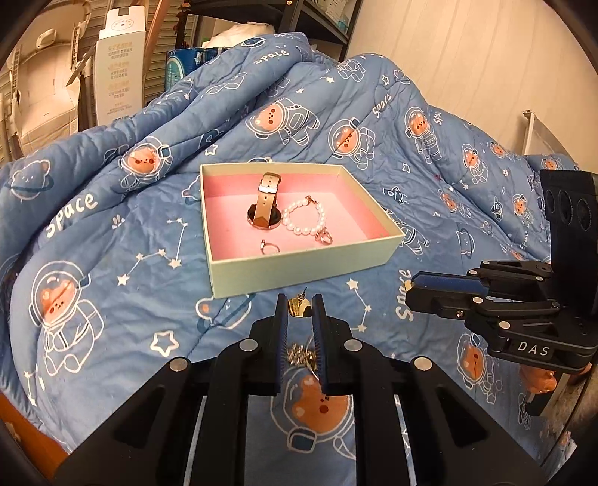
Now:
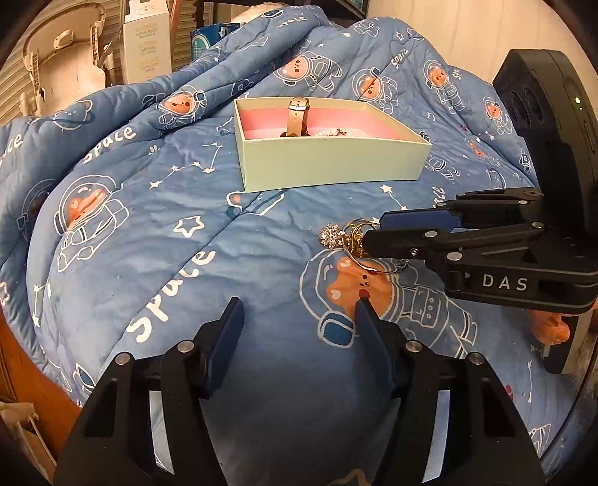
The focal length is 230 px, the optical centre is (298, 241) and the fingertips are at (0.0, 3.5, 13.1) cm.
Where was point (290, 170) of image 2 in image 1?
[257, 280]
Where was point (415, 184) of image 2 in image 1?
[383, 271]
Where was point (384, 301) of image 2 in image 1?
[340, 412]
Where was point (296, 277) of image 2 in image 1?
[267, 399]
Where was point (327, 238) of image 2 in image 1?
[292, 359]
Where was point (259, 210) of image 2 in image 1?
[229, 323]
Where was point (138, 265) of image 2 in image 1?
[126, 386]
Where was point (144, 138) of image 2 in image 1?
[106, 206]
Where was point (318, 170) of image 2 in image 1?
[285, 276]
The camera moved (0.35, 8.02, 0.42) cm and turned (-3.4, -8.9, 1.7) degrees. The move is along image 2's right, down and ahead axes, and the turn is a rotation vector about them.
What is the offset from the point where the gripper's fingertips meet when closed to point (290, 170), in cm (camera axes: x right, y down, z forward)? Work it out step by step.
Match in image 1: (257, 280)
Lens distortion: small
Corrected for the turn = (257, 280) rotated by (3.4, 8.9, -1.7) degrees = (294, 266)
Disparity in y = 266 - 170 = 96 px
Pixels from centre = 266 - 241 = 25 px
Depth = (focal length * move down - pixels from centre * move ahead) / disparity = (230 * 8.02 - 25 * 0.42) / 96 = (1844.6 - 10.5) / 96 = 1834.1 / 96 = 19.1 cm
Right of the camera ≈ -0.7 cm
Down from the camera ≈ -6.1 cm
Offset = (right, down, depth) - fingertips = (-0.7, -6.1, 19.1) - (0.0, 3.5, 13.1) = (-0.7, -9.6, 6.0) cm
Between the fingers? no
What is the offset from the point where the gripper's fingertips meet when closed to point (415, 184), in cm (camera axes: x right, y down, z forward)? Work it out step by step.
Match in image 1: (383, 271)
Lens distortion: too large to triangulate
Depth ≈ 23.0 cm
Right of the camera ≈ 13.2 cm
Down from the camera ≈ -6.4 cm
Offset = (right, down, depth) - fingertips = (13.2, -6.4, 23.0) - (0.0, 3.5, 13.1) = (13.2, -9.9, 9.9) cm
Between the fingers? no
